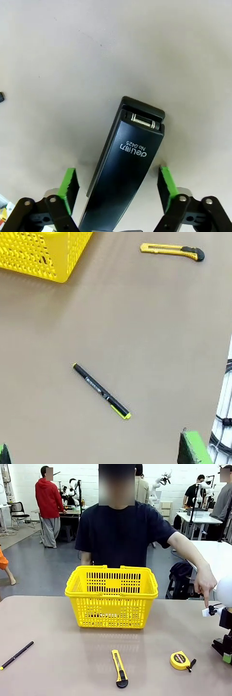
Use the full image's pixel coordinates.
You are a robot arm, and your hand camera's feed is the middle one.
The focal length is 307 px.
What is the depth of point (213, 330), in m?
0.55
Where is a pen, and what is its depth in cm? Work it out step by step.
Position in the image: (101, 390)
Edge pixels: (74, 364), (129, 418)
Size in pixels = √((129 - 74)² + (418 - 364)²) = 77 px
Actual size ≈ 13.3 cm
Distance = focal length × actual size / size in pixels = 307 × 13.3 / 77 = 53.0 cm
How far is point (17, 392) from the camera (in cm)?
53.0
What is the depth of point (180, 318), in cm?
56.8
